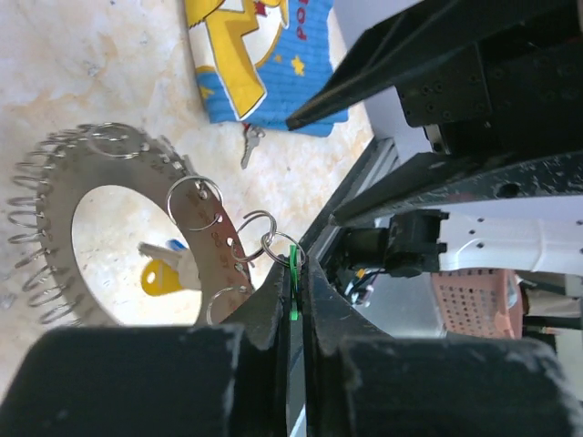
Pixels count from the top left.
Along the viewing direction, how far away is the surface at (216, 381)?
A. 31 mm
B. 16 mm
A
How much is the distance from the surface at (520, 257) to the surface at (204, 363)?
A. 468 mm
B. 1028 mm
A
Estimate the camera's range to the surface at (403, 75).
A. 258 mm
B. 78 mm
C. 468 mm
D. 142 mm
D
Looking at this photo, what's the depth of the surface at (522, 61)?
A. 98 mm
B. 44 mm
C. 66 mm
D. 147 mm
D
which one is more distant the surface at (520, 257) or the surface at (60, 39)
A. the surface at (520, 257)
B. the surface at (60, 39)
A
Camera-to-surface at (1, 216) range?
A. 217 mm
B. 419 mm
A
